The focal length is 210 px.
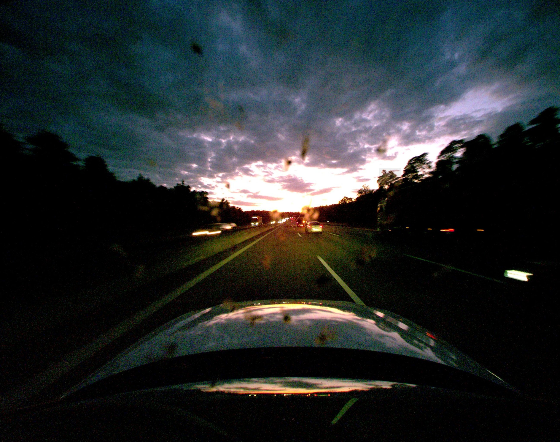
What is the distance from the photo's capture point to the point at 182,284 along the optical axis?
507 centimetres

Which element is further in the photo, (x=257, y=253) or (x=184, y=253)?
(x=257, y=253)

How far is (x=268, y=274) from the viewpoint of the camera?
19.8 feet

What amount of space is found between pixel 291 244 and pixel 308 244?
1.09m

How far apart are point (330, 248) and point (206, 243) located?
20.9 ft

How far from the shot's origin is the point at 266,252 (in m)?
10.3

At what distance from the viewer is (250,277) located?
5.73m

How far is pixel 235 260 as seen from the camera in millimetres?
8179

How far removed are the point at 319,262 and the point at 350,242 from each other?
7369mm

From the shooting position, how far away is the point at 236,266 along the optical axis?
281 inches

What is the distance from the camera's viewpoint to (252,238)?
721 inches

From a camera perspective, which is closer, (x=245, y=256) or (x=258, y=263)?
(x=258, y=263)

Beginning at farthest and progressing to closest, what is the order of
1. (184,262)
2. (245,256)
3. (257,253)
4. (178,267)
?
(257,253), (245,256), (184,262), (178,267)

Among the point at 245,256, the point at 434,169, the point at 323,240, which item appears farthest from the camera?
the point at 434,169

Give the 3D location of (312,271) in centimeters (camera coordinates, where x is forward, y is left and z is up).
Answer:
(626, -84, -153)

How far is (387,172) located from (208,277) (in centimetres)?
8381

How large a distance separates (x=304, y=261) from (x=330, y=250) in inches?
121

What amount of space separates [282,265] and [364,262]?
2.94 m

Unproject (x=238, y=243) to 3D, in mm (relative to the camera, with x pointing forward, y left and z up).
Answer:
(14570, 3158, -1611)

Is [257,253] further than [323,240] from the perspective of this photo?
No

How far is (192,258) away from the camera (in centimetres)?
772

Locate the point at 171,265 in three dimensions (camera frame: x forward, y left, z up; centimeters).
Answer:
(639, 344, -137)

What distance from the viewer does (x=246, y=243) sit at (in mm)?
14259
